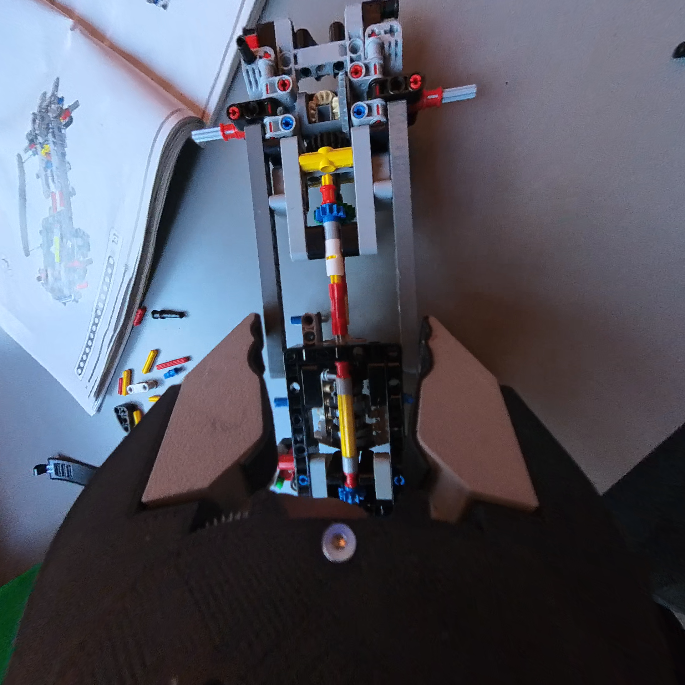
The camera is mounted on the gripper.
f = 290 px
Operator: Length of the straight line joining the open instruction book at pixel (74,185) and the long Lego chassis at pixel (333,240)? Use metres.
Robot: About 0.216 metres, straight-line.
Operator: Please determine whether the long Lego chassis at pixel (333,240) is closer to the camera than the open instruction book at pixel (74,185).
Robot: Yes
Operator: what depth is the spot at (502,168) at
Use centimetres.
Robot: It's 14.7 centimetres away.
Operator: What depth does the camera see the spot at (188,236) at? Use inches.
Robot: The depth is 8.1 inches.
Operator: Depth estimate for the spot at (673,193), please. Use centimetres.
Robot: Roughly 13.0 centimetres from the viewpoint.
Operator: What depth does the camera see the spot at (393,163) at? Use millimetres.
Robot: The spot at (393,163) sits about 121 millimetres away.
